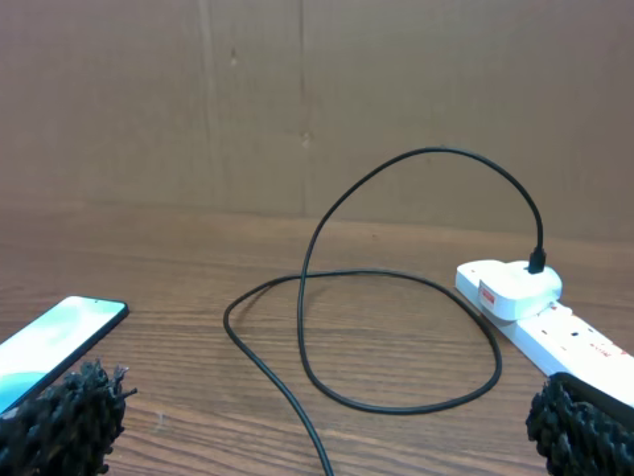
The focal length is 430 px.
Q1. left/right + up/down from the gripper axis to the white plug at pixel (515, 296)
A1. 153 millimeters right and 130 millimeters down

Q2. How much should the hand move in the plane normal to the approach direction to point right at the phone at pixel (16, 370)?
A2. 265 millimeters left and 174 millimeters down

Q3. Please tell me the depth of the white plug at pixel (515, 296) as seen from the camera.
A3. 369 millimeters

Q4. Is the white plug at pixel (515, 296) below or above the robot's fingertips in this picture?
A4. above

